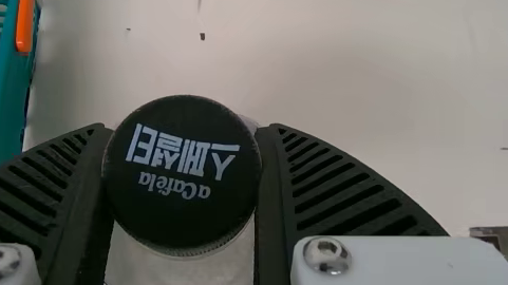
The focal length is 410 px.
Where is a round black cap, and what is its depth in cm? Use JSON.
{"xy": [182, 162], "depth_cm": 10.0}
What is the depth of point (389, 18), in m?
0.351
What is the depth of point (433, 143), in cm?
31.4
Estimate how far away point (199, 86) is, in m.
0.317
